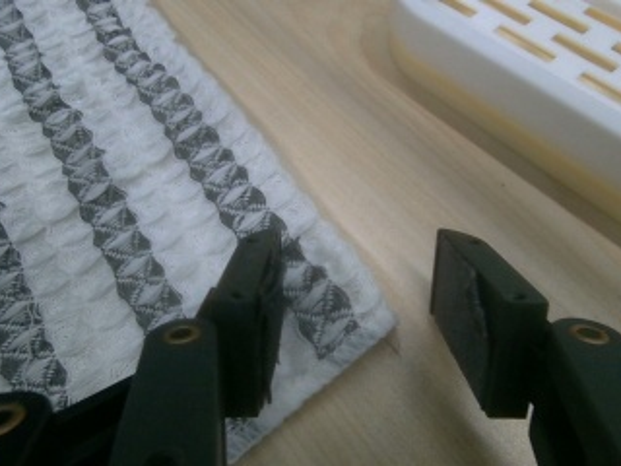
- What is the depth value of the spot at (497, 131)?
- 130 mm
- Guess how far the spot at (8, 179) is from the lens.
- 142 mm
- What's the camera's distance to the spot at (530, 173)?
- 127 mm
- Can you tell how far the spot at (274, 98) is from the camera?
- 150 mm
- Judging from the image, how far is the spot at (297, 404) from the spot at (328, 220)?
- 52 mm
